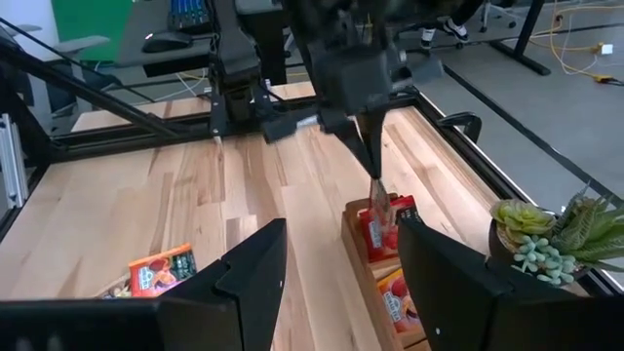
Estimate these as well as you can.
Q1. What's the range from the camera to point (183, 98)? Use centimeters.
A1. Estimated at 74.6 centimetres.

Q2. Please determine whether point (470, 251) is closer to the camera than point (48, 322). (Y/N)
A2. N

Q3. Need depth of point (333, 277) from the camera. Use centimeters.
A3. Somewhere near 38.7 centimetres.

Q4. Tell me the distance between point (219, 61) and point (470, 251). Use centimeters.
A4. Somewhere around 52.5 centimetres.

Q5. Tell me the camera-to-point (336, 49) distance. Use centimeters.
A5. Estimated at 27.9 centimetres.

